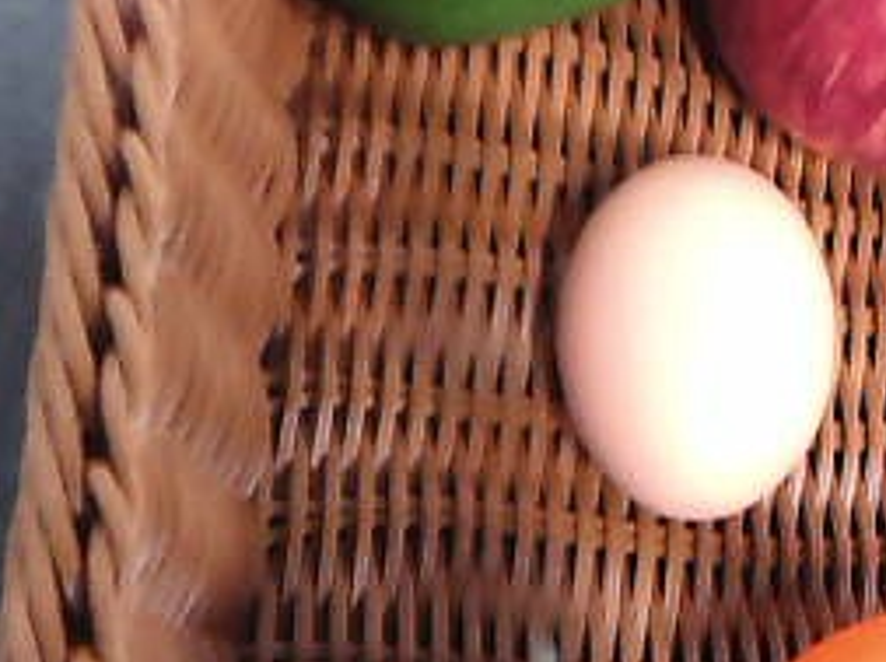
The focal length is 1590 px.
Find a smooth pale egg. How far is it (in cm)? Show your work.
Position in the image: (698, 341)
Edges: (696, 159), (696, 520)
Apparent span = 520 − 159 = 361 px
Physical span ≈ 5.7 cm
Depth = focal length × physical span / apparent span = 1590 × 5.7 / 361 = 25.1 cm
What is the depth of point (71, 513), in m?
0.18
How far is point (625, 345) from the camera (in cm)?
24.0
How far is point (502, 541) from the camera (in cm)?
25.6
